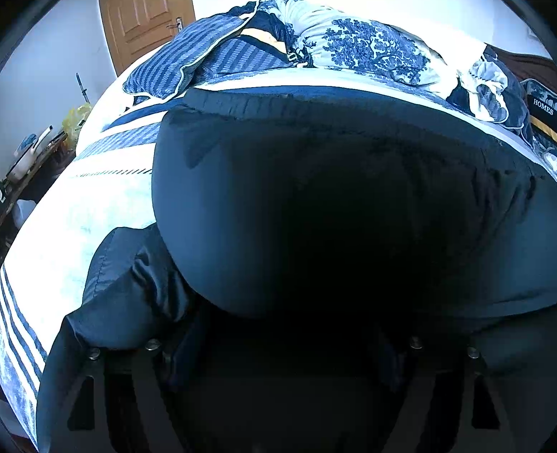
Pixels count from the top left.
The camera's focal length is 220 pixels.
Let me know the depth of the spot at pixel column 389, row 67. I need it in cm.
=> 45.1 cm or so.
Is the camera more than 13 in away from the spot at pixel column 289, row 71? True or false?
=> true
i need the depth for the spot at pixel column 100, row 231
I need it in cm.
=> Around 16.8 cm.
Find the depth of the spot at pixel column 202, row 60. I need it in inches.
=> Looks like 19.3 in.
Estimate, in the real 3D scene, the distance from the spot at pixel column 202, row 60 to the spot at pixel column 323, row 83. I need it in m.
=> Looks like 0.376 m.
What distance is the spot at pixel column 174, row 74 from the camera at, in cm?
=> The depth is 45.8 cm.
